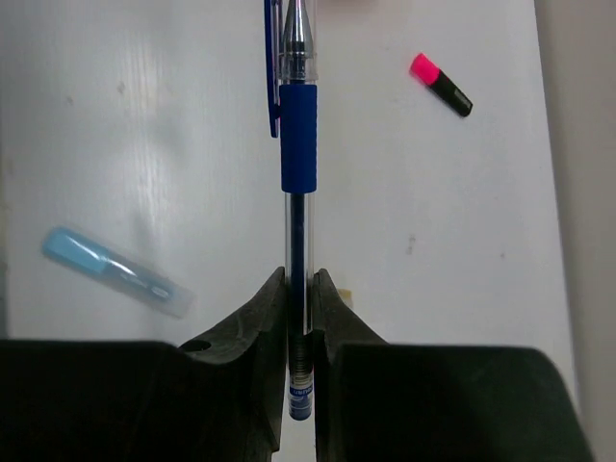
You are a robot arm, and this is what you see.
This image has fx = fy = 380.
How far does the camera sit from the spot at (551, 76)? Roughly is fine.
61 cm
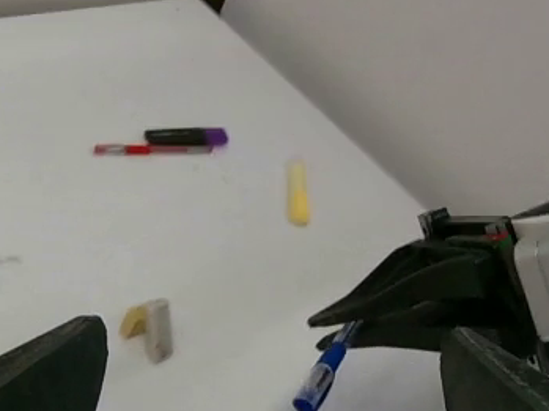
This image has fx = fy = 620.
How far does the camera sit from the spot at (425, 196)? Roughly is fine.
96 cm
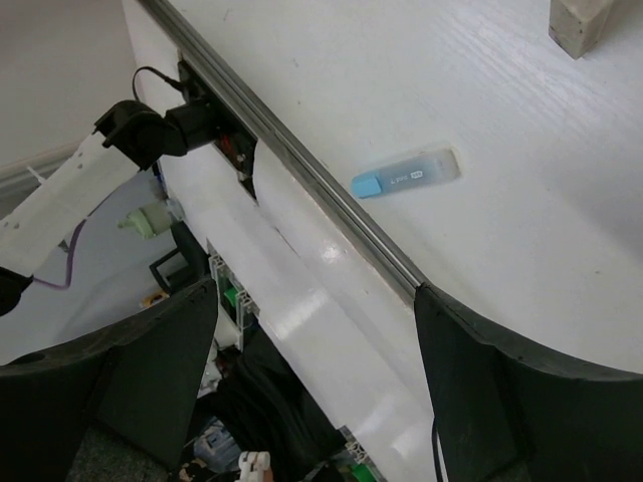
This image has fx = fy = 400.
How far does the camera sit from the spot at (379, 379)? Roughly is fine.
58 cm
